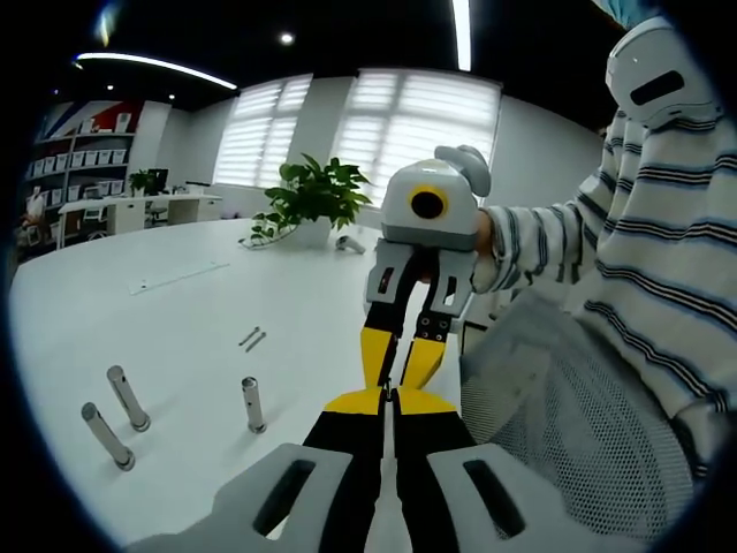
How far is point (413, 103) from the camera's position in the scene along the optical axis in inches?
85.25

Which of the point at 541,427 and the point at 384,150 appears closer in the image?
the point at 541,427

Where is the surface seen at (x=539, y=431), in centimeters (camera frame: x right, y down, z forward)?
(16.7, 16.2, 18.6)

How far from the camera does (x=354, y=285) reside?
0.622m

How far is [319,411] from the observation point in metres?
0.223

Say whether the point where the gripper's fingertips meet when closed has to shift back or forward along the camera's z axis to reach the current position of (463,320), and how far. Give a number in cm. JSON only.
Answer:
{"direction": "forward", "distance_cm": 4.4}

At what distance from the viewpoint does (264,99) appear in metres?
2.618

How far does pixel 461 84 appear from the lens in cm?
197.0

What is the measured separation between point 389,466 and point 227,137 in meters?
4.585

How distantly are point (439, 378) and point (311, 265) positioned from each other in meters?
0.498

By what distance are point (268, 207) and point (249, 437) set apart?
324.4cm

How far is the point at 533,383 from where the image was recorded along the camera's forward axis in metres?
0.248

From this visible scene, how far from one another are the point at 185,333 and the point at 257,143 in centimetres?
364.4

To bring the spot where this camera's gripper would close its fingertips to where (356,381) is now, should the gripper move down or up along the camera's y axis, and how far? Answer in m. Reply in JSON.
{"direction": "down", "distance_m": 0.067}

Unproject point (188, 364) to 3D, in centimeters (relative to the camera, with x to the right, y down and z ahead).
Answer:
(-23.6, 10.0, 20.8)

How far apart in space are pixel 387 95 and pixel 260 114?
6.559ft

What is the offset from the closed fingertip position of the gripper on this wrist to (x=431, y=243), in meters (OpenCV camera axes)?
(0.034, -0.089, 0.076)

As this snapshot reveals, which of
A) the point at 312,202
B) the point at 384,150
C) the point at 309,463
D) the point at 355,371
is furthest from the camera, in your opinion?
the point at 384,150

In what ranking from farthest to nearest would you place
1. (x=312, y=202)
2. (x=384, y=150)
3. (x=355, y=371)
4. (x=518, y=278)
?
(x=384, y=150) → (x=312, y=202) → (x=355, y=371) → (x=518, y=278)

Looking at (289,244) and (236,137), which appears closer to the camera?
(289,244)

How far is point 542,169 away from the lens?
1937 mm

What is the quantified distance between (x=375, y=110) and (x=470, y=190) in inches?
112.26

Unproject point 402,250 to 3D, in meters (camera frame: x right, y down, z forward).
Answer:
(0.015, -0.025, 0.199)

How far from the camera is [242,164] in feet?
9.554

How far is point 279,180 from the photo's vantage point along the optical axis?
110.11 inches

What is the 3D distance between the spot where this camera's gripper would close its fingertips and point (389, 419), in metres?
0.160

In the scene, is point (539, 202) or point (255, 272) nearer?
point (255, 272)
